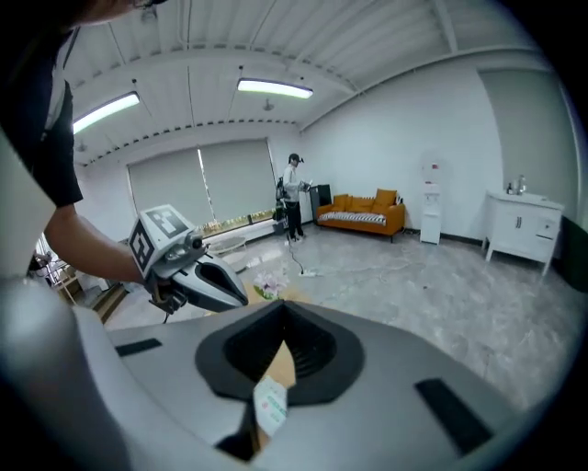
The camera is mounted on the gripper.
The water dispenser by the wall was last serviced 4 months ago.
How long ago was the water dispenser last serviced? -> 4 months ago
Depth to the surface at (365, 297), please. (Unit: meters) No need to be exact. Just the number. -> 1.1
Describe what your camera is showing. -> A wide view of a bright room with a grey marble-look floor, where one person holds a handheld gripper with black-and-white markers nearby and another person stands near a sofa at the back.
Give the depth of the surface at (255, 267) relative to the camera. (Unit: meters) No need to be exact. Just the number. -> 2.1
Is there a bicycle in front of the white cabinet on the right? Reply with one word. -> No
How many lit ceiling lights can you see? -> Two lights
